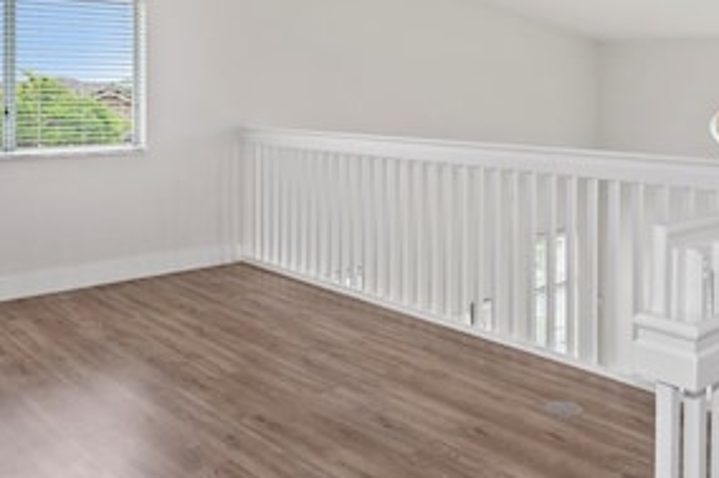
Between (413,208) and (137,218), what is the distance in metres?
2.12

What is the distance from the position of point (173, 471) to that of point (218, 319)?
178 centimetres

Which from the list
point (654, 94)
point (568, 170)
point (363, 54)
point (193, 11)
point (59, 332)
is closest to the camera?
point (568, 170)

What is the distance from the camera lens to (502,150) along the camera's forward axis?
3.93 m

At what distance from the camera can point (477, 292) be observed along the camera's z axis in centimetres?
427

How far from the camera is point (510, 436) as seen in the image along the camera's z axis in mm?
3124

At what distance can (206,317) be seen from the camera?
15.4 feet

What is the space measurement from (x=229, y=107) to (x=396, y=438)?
3.49 m

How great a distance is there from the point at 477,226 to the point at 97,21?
298 centimetres

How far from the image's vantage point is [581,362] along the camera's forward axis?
3.76 metres

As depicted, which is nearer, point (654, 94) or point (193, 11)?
point (193, 11)

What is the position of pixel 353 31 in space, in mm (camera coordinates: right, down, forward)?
(-54, -1775, 6592)

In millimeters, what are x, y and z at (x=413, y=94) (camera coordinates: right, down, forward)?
(494, -1324, 7111)

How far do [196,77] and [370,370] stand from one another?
9.48ft

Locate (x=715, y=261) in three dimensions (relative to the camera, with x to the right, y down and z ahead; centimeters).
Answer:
(83, 5, 188)

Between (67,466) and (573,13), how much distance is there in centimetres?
624

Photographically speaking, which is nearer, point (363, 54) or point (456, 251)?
point (456, 251)

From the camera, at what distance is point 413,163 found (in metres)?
4.54

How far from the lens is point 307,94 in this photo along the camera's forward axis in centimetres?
638

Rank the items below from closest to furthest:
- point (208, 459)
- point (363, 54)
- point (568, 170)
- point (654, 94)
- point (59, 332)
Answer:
point (208, 459) < point (568, 170) < point (59, 332) < point (363, 54) < point (654, 94)

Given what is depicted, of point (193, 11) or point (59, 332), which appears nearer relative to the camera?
point (59, 332)

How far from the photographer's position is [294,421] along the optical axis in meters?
3.29

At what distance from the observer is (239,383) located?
3.68m
